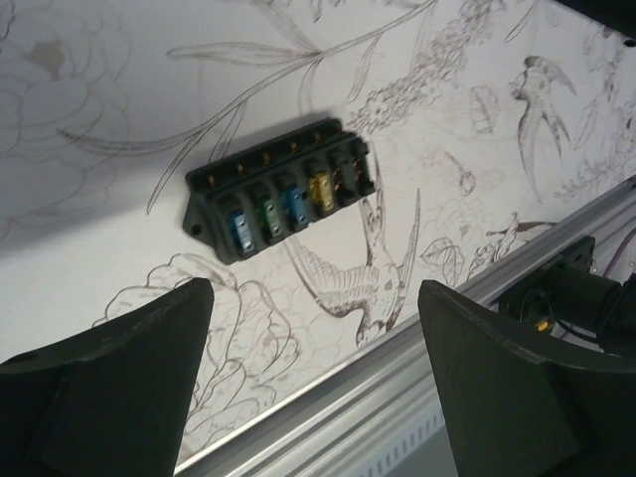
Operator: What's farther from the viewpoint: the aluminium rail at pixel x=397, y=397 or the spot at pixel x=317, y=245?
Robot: the aluminium rail at pixel x=397, y=397
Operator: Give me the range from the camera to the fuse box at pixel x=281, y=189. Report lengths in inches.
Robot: 7.4 in
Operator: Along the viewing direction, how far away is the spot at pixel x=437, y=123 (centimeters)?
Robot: 28.4 cm
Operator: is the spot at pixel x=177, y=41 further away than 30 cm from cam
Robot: nope
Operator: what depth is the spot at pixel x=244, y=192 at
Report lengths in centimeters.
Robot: 18.1 cm
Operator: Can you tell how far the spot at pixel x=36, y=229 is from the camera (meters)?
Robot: 0.161 m
